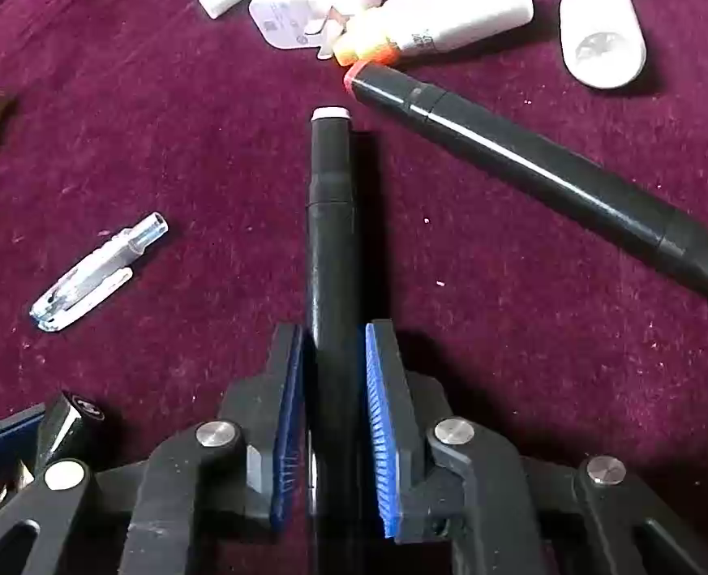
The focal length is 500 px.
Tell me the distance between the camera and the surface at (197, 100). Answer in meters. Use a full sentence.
From where the picture was taken, the surface at (197, 100) is about 0.189 m away.

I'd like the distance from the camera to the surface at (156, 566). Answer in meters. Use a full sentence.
The estimated depth of the surface at (156, 566) from the camera is 0.054 m.

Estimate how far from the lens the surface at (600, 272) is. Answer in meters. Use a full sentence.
In camera coordinates, the surface at (600, 272) has a depth of 0.119 m.

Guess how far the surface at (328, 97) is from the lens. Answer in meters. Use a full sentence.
The distance from the camera to the surface at (328, 97) comes out to 0.167 m.

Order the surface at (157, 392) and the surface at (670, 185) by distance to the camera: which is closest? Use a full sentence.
The nearer to the camera, of the surface at (157, 392) and the surface at (670, 185), is the surface at (670, 185).

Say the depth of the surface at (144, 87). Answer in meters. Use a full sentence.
The surface at (144, 87) has a depth from the camera of 0.206 m.

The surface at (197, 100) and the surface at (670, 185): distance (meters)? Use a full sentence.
The surface at (197, 100) and the surface at (670, 185) sit about 0.177 m from each other.

